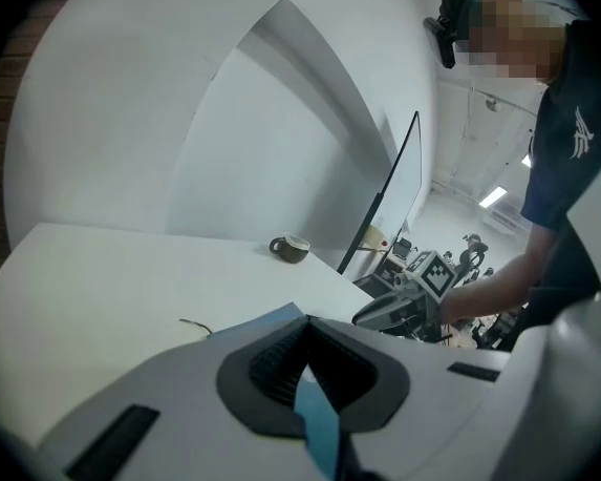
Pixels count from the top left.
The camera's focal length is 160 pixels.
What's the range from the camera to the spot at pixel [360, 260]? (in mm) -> 2103
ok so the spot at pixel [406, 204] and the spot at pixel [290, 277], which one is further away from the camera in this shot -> spot at pixel [406, 204]
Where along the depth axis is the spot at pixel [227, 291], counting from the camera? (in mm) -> 255
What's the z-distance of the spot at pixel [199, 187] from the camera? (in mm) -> 461
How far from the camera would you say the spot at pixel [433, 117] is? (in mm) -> 1373
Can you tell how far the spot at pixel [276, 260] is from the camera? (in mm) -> 449
